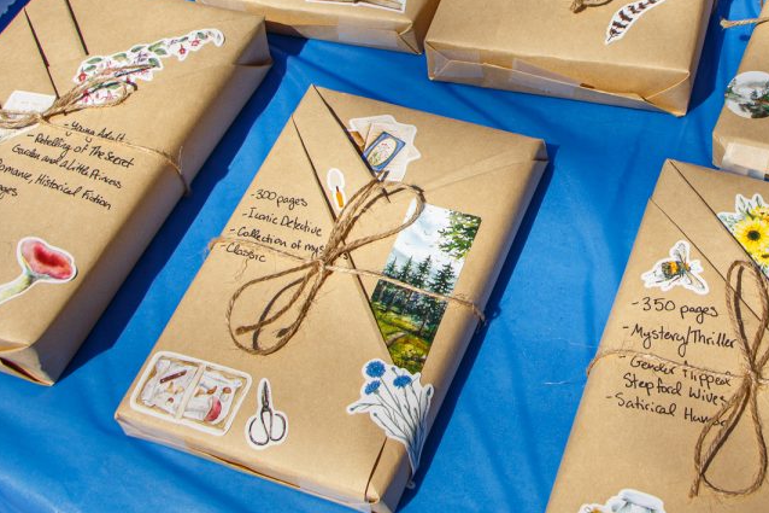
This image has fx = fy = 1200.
What's the range from the camera to the wildflower sticker located at <140, 63>? Give it in inches. Answer: 23.3
Sanity check: how long is the wildflower sticker located at <140, 63> really? Give it in inches. Answer: 3.0
7 inches wide hole, the kraft paper package located at <339, 299> pass or not
(yes/no) Answer: Yes
